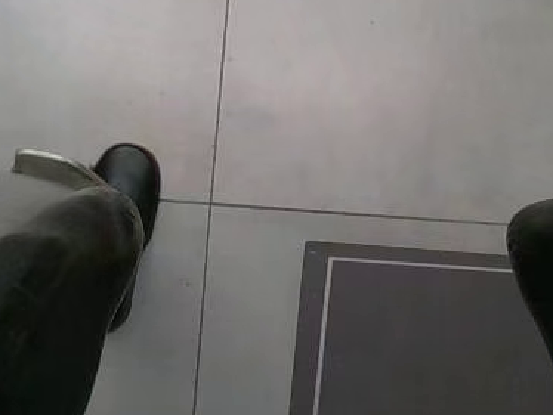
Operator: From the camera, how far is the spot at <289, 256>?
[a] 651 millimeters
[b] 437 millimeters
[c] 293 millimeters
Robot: a
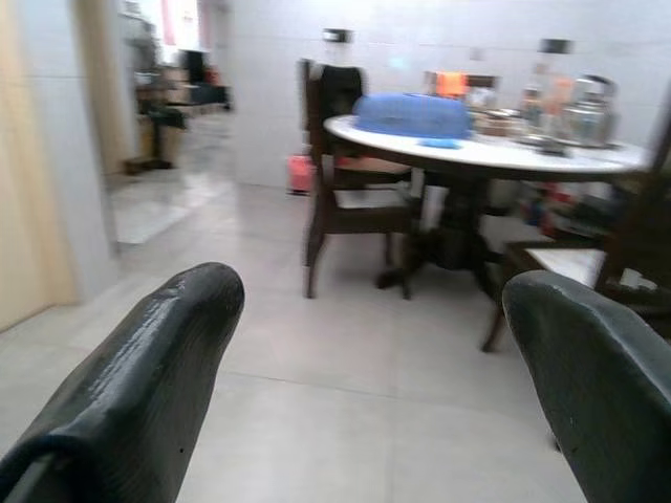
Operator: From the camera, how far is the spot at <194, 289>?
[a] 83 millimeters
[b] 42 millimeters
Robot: a
